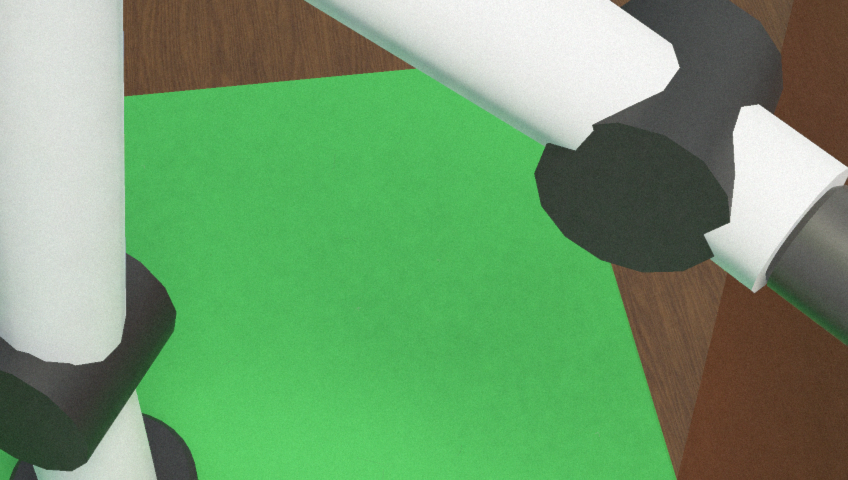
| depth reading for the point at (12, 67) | 21.2 in |
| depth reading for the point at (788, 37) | 45.3 in |
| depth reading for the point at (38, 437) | 28.2 in |
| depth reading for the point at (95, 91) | 22.2 in |
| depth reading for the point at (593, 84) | 21.9 in |
